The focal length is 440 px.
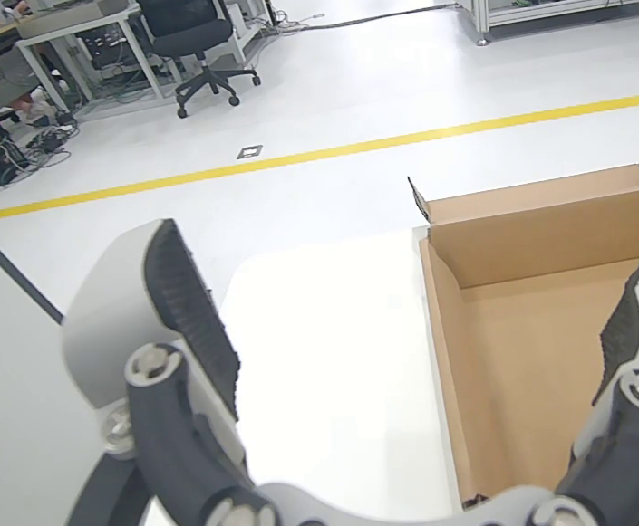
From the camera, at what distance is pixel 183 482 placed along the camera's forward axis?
0.074 meters

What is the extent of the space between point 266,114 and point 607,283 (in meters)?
2.647

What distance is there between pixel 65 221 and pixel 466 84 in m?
2.246

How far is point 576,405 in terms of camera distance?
0.911ft

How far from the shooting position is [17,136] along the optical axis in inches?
142.02

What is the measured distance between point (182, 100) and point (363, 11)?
195.1cm

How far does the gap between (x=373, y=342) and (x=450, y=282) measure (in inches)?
3.47

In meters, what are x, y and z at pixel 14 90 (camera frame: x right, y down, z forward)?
(-2.387, -1.349, 3.672)

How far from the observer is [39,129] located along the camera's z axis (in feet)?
12.001

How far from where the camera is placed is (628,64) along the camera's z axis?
2007 mm

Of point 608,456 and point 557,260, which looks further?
point 557,260

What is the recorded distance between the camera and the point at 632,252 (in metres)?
0.348

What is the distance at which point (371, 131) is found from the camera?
221.5 cm

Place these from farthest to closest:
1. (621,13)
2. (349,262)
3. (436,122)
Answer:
(621,13) → (436,122) → (349,262)

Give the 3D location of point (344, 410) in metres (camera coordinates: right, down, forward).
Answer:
(0.020, 0.117, 0.350)

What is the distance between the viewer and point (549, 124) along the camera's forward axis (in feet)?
5.930

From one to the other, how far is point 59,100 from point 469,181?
11.283 feet

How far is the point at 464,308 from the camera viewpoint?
369mm

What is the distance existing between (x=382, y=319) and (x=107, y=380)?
1.084ft

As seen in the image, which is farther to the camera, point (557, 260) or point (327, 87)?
point (327, 87)

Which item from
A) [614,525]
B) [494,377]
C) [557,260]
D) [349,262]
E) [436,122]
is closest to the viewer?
[614,525]

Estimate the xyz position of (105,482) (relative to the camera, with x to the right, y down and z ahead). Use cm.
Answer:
(-3.7, 3.8, 8.2)

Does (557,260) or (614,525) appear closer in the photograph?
(614,525)
